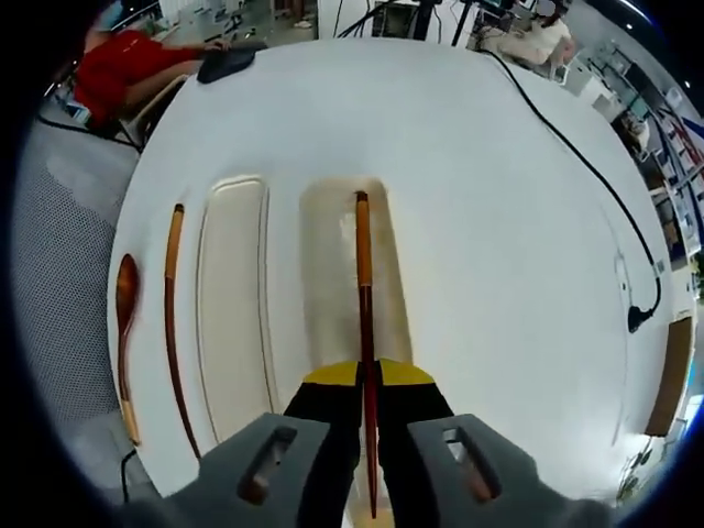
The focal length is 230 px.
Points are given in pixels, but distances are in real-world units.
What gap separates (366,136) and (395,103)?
0.208 ft

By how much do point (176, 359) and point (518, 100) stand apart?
0.499 metres

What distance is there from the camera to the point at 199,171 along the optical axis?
0.163m

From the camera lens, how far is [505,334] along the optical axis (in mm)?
134

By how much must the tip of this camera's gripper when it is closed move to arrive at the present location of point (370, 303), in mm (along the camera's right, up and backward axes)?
(-8, 29, -4)

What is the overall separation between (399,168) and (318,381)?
0.501 feet

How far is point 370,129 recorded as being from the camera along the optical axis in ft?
0.596

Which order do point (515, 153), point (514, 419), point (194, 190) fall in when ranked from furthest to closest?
point (515, 153) → point (194, 190) → point (514, 419)

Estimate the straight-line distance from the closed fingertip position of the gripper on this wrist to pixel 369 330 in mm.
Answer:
16

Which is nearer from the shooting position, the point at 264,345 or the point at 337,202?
the point at 264,345

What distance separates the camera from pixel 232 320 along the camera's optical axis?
0.127m

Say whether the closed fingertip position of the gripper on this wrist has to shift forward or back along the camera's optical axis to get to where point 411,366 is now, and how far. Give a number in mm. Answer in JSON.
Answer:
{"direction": "back", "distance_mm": 34}

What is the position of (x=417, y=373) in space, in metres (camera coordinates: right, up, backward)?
(0.023, -0.050, -0.088)

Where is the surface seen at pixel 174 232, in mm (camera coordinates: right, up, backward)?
(-153, 19, -141)

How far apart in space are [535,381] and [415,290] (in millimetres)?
125

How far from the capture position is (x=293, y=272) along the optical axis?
0.459 feet

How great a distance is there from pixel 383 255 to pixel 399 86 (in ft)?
0.675

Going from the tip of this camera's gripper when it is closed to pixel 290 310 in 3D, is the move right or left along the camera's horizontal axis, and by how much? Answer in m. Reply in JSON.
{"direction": "left", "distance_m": 0.055}

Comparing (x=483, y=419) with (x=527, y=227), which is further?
(x=527, y=227)

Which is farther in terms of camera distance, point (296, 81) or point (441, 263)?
point (296, 81)

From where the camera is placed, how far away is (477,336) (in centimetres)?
13.3

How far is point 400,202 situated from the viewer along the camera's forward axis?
0.159 metres

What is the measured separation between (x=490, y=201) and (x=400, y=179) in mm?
76

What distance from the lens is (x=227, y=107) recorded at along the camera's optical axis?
0.635ft

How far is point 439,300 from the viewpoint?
0.139 m

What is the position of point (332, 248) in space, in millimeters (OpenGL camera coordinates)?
(-19, 5, -143)

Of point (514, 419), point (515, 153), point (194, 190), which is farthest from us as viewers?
point (515, 153)
